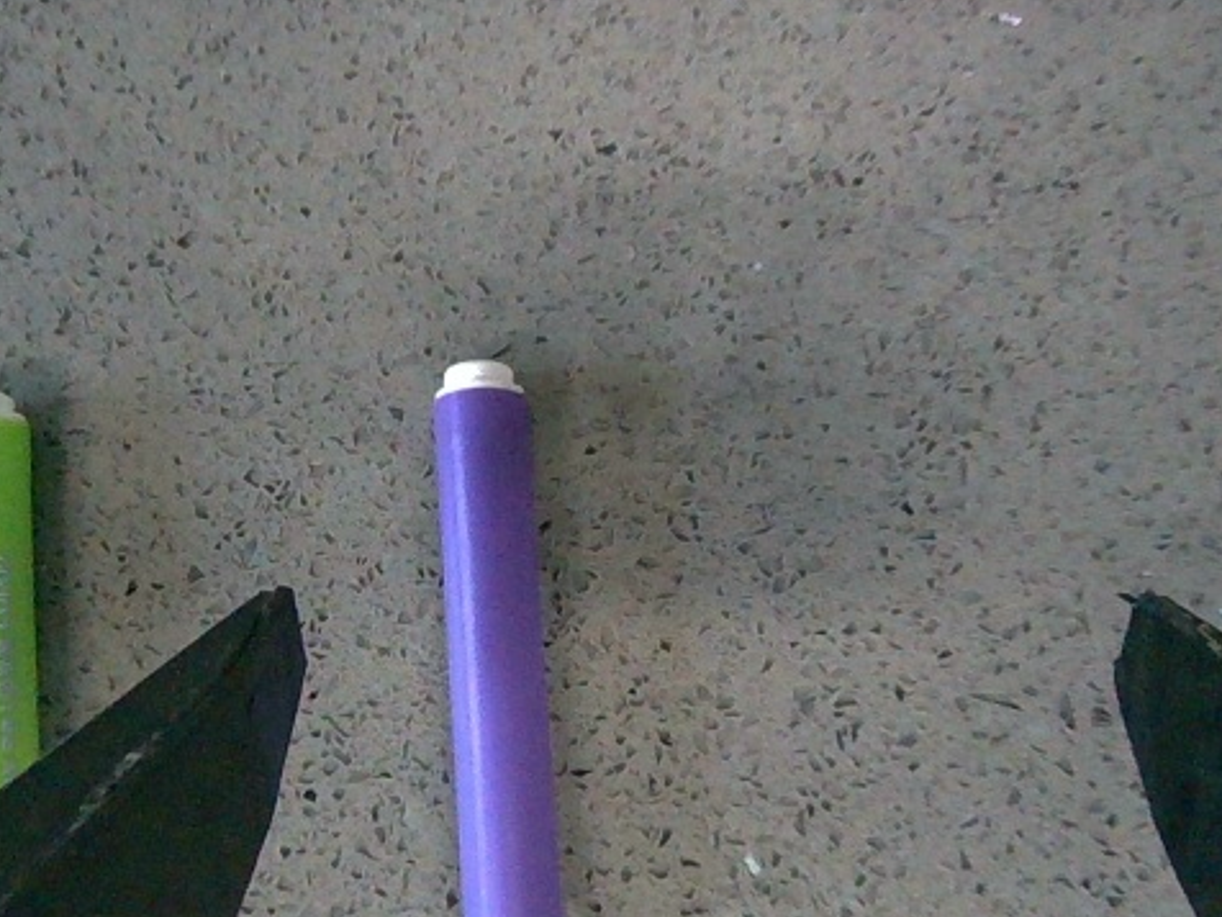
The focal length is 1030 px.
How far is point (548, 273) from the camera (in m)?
0.19
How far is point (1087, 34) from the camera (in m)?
0.20
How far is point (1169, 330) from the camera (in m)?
0.18
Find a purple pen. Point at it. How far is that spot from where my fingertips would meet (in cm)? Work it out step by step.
Where the fingertips would meet: at (698, 634), depth ≈ 10.2 cm
Purple pen: at (486, 453), depth ≈ 16.7 cm
Forward = object depth − fingertip depth = 16.7 − 10.2 = 6.5 cm
Right of the fingertips ≈ -2.9 cm
Down from the fingertips ≈ -1.6 cm
Distance = √(forward² + right² + down²) = √(6.5² + (-2.9)² + (-1.6)²) = 7.3 cm
